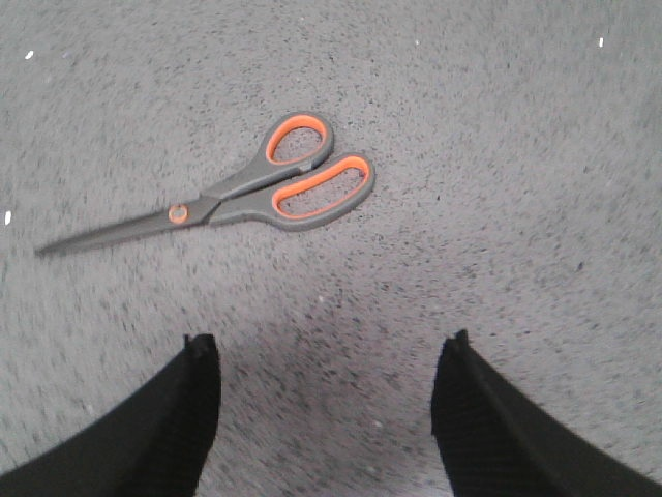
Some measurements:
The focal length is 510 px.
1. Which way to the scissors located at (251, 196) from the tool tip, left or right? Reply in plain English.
To bring the tool in line with the scissors located at (251, 196), nudge it left.
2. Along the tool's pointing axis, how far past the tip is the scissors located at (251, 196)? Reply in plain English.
Depth-wise, along the approach, the scissors located at (251, 196) lies in front of the fingers by 198 mm.
